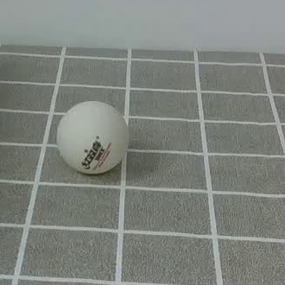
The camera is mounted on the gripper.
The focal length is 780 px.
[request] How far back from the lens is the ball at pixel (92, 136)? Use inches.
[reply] 17.2
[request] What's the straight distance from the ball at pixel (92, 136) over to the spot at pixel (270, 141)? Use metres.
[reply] 0.124
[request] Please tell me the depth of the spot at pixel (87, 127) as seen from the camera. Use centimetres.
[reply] 43.9
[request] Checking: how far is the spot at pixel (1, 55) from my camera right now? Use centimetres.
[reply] 57.2
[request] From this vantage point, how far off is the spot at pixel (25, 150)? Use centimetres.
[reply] 47.0
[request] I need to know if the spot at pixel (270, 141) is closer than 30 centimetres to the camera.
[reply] no
